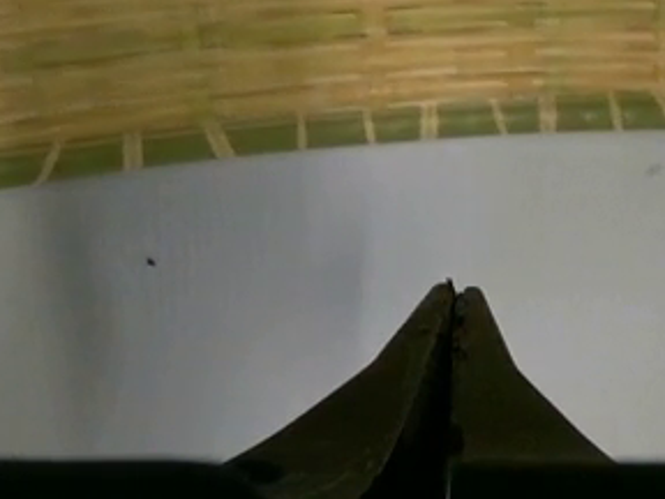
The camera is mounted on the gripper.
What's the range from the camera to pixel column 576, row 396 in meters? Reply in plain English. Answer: Its depth is about 0.286 metres.
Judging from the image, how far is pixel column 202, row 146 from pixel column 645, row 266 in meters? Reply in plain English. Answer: About 0.132 metres, straight-line.
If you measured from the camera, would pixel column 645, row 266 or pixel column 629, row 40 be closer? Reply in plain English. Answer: Pixel column 629, row 40.
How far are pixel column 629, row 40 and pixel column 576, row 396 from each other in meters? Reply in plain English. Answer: Close to 0.125 metres.
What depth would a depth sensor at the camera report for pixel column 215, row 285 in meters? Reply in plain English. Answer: I'd estimate 0.258 metres.
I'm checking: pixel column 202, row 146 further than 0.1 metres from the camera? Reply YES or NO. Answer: YES
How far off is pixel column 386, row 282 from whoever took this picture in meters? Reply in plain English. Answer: Roughly 0.259 metres.
